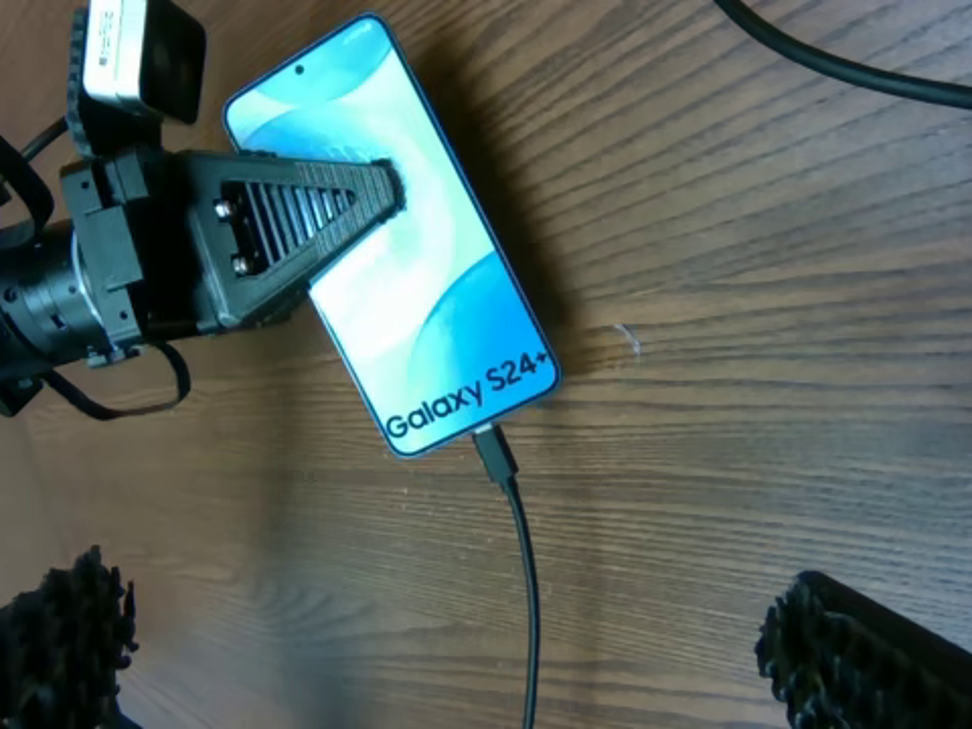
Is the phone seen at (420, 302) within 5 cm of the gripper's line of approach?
yes
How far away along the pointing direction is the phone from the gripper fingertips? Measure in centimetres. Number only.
16.6
